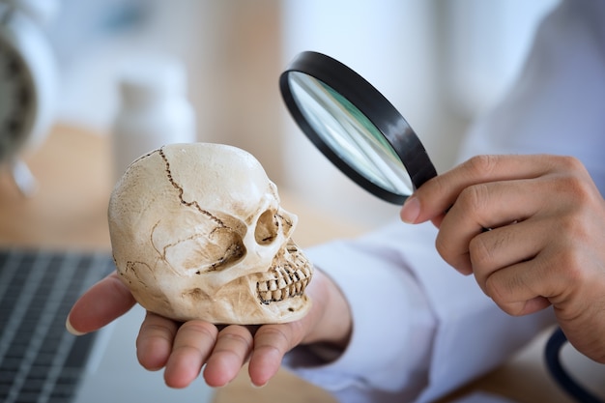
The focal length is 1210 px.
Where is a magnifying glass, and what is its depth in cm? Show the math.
Location: (355, 127)
Opposite edges: (291, 63), (418, 187)
Apparent span = sqrt((418 - 291)^2 + (187 - 63)^2) = 177 px
Actual span ≈ 7.7 cm
Distance from the camera = focal length * actual span / apparent span = 1210 * 7.7 / 177 = 52.6 cm
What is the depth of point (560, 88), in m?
0.709
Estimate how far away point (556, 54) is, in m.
0.715
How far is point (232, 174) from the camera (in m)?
0.499
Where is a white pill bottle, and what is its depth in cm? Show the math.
Location: (151, 110)
Opposite edges: (117, 179), (169, 58)
Apparent span = sqrt((169 - 117)^2 + (179 - 58)^2) = 132 px
Actual span ≈ 9.0 cm
Distance from the camera = focal length * actual span / apparent span = 1210 * 9.0 / 132 = 82.5 cm
